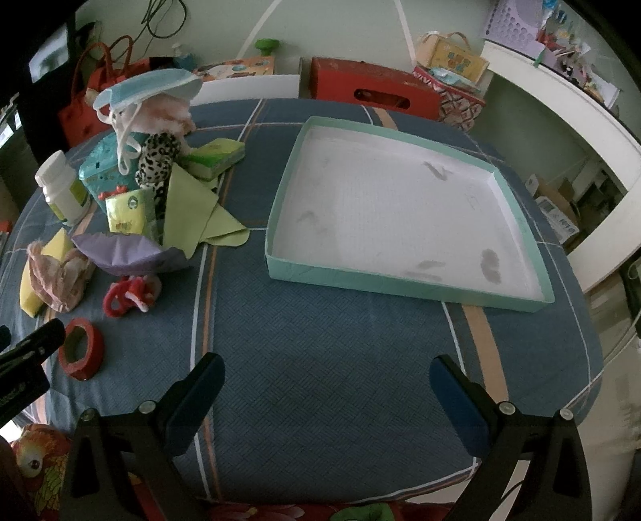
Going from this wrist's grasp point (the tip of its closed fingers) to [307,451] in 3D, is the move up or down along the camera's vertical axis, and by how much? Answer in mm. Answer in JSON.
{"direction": "down", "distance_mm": 72}

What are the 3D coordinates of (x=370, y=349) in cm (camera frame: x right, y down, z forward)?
(3.3, 4.8, 17.2)

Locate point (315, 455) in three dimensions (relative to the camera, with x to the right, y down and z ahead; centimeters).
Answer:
(-0.6, 11.2, 13.1)

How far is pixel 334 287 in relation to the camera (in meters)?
0.192

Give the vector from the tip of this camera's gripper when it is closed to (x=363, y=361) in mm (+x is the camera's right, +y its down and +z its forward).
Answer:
(26, 19, 38)

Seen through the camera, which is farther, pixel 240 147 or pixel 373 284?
pixel 240 147

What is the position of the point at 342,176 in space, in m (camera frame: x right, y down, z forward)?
(0.021, -0.119, 0.256)

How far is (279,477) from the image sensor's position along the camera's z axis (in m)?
0.121

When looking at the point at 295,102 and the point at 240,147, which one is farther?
the point at 295,102

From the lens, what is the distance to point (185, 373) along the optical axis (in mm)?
145

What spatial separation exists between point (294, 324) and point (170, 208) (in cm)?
14.6

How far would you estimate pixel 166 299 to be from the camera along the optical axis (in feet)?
0.555

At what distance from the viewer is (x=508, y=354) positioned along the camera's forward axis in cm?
17.8

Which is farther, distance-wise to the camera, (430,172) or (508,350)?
(430,172)

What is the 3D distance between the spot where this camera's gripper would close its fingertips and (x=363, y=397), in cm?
5.5

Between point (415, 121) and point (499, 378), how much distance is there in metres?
0.466

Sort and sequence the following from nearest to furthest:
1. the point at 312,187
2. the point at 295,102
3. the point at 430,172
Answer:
the point at 312,187 → the point at 430,172 → the point at 295,102

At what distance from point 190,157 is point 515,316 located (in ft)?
1.262

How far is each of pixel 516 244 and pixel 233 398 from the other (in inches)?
13.75

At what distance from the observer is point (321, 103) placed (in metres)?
0.383

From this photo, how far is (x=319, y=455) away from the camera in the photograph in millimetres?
132

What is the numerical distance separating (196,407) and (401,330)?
5.96 inches

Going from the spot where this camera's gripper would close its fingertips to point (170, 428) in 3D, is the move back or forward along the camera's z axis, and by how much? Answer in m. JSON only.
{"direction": "back", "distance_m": 0.074}

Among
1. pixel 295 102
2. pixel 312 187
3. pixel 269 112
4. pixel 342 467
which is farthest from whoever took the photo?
pixel 295 102

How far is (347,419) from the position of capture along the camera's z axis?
146 mm

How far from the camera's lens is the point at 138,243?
0.128 meters

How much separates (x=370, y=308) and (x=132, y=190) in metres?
0.254
